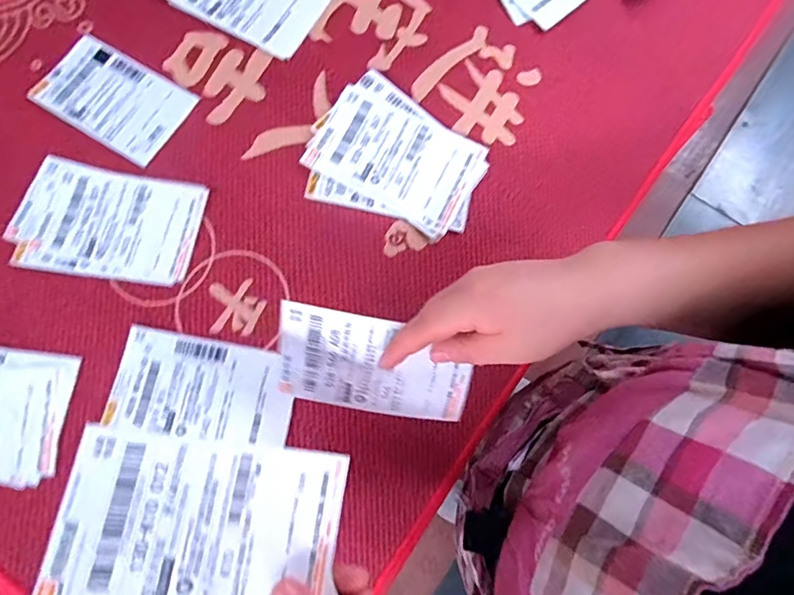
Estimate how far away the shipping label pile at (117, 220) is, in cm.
38.5
